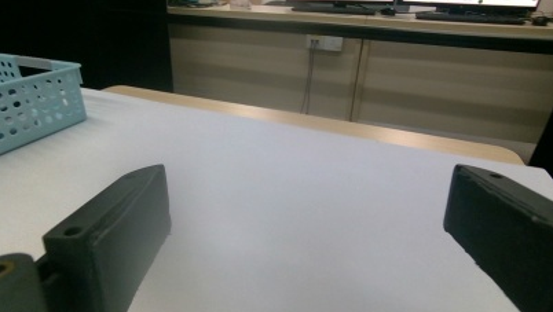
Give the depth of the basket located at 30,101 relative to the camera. about 38.4 centimeters
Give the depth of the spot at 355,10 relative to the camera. about 154.2 centimeters
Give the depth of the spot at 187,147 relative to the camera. about 39.6 centimeters
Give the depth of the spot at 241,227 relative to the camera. about 27.0 centimeters
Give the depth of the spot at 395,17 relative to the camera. about 142.8 centimeters
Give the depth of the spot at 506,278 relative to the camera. about 7.1 centimeters
